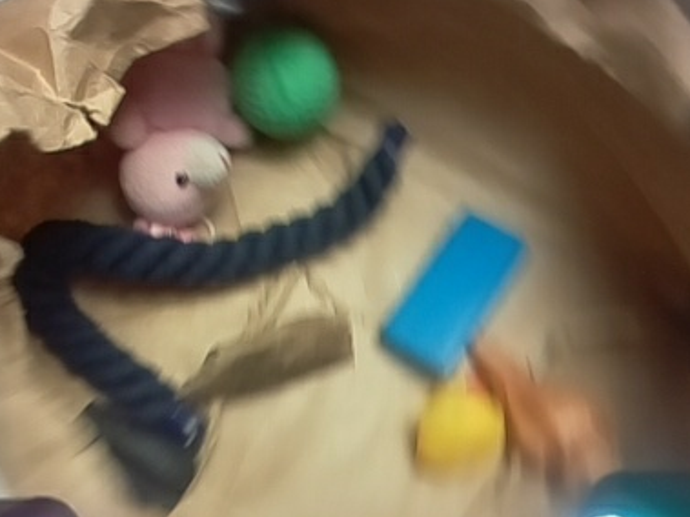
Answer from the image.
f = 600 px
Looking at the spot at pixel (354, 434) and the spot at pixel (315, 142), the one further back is the spot at pixel (315, 142).
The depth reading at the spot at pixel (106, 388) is 0.201 metres.
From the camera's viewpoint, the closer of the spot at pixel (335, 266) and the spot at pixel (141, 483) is the spot at pixel (141, 483).
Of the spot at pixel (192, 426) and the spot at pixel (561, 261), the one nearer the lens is the spot at pixel (192, 426).
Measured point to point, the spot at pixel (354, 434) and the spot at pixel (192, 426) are 0.061 metres apart.
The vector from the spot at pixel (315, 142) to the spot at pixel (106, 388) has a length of 0.138 metres.
